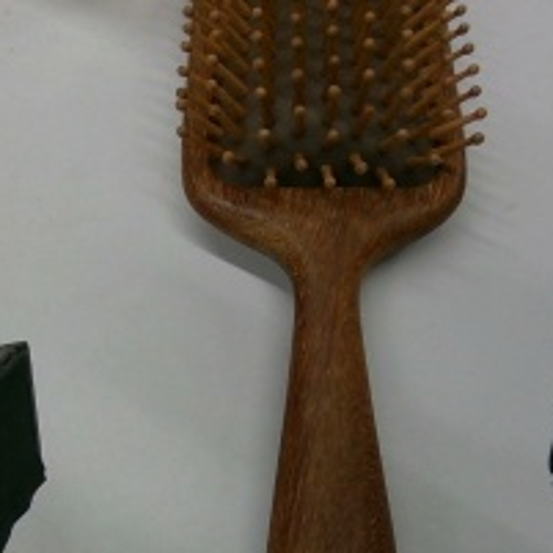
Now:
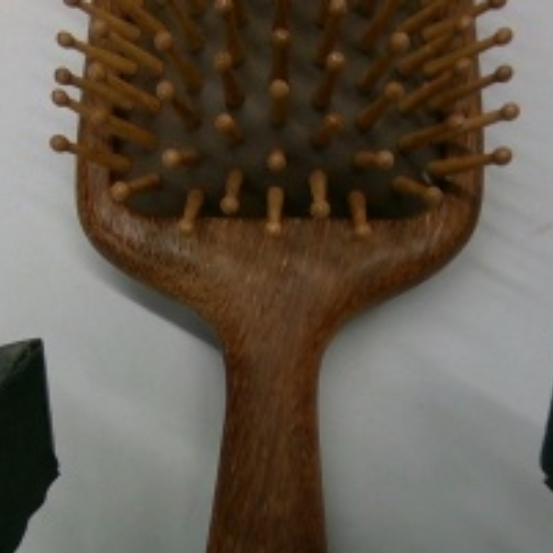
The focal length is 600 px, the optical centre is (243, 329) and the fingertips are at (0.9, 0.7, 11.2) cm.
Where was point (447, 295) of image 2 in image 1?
[445, 250]
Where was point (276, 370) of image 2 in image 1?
[331, 282]
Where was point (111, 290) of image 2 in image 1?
[200, 249]
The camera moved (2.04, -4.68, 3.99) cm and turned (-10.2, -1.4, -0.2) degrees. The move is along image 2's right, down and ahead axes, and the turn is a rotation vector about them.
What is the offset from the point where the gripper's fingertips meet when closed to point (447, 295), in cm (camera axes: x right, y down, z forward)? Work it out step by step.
In image 1: (445, 250)
Lens distortion: small
Without the rotation = (445, 250) rotated by (10.2, 1.4, 0.2) degrees = (471, 137)
Shift in y = 137 − 295 = -158 px
Pixels from centre = 137 − 329 = -192 px
Depth = (focal length × move down − pixels from centre × move ahead) ÷ shift = (600 × (-4.68) − (-192) × 3.99) ÷ (-158) = (-2808 − (-766.08)) ÷ (-158) = -2041.92 ÷ (-158) = 12.9 cm
Right of the camera = (x − centre x) × depth ÷ focal length = (447 − 243) × 12.9 ÷ 600 = 4.4 cm
Down from the camera = (y − centre y) × depth ÷ focal length = (295 − 329) × 12.9 ÷ 600 = -0.7 cm
From the fingertips = (right, down, depth) − fingertips = (4.4, -0.7, 12.9) − (0.9, 0.7, 11.2) = (3.5, -1.4, 1.7) cm
Between the fingers? no
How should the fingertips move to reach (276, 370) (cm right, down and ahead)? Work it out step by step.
In image 1: (331, 282)
Lens distortion: small
Without the rotation = (331, 282) rotated by (10.2, 1.4, 0.2) degrees = (349, 172)
Shift in y = 172 − 370 = -198 px
Pixels from centre = 172 − 329 = -157 px
Depth = (focal length × move down − pixels from centre × move ahead) ÷ shift = (600 × (-4.68) − (-157) × 3.99) ÷ (-198) = (-2808 − (-626.43)) ÷ (-198) = -2181.57 ÷ (-198) = 11.0 cm
Right of the camera = (x − centre x) × depth ÷ focal length = (276 − 243) × 11.0 ÷ 600 = 0.6 cm
Down from the camera = (y − centre y) × depth ÷ focal length = (370 − 329) × 11.0 ÷ 600 = 0.8 cm
From the fingertips = (right, down, depth) − fingertips = (0.6, 0.8, 11.0) − (0.9, 0.7, 11.2) = (-0.3, 0.1, -0.2) cm
Between the fingers? yes
